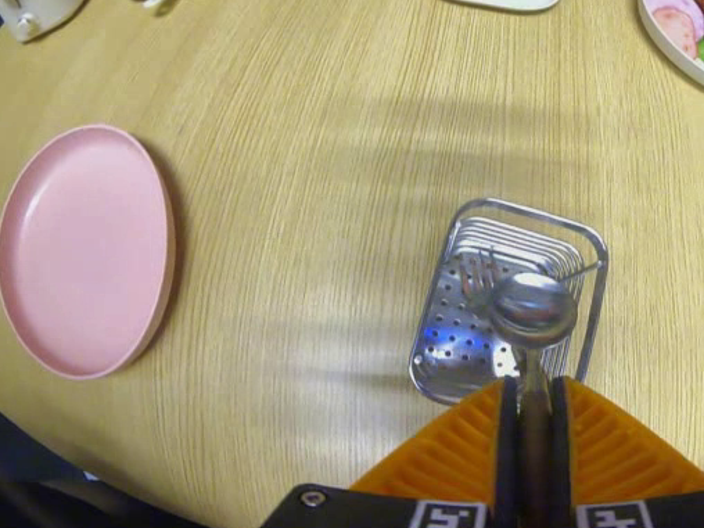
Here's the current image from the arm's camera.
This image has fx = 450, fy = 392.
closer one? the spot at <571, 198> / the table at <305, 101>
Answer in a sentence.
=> Between the table at <305, 101> and the spot at <571, 198>, the nearer to the camera turns out to be the spot at <571, 198>.
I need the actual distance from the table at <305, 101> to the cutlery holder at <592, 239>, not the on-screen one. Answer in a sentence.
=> Measured in 3D, the distance from the table at <305, 101> to the cutlery holder at <592, 239> is 248 millimeters.
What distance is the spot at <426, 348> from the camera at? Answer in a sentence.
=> Seen from the camera, the spot at <426, 348> lies at a depth of 266 millimeters.
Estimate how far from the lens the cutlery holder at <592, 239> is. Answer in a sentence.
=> The z-distance from the camera to the cutlery holder at <592, 239> is 276 millimeters.
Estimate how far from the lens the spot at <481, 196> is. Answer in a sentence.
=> From the lens, the spot at <481, 196> is about 298 millimeters away.
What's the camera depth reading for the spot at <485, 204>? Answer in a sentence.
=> Seen from the camera, the spot at <485, 204> lies at a depth of 295 millimeters.
